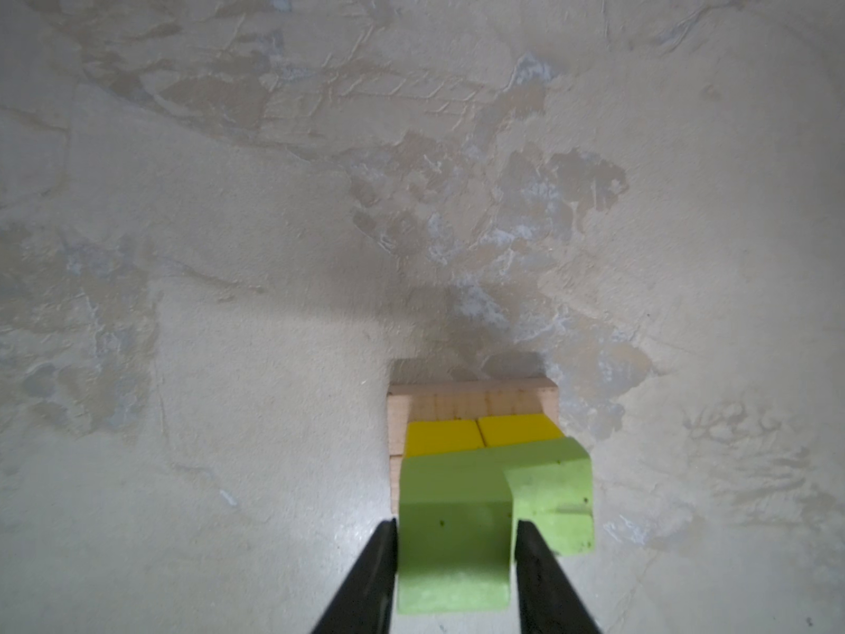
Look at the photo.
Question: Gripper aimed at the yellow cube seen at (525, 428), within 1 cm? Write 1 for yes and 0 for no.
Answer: 0

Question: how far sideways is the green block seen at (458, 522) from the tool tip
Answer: 0.1 cm right

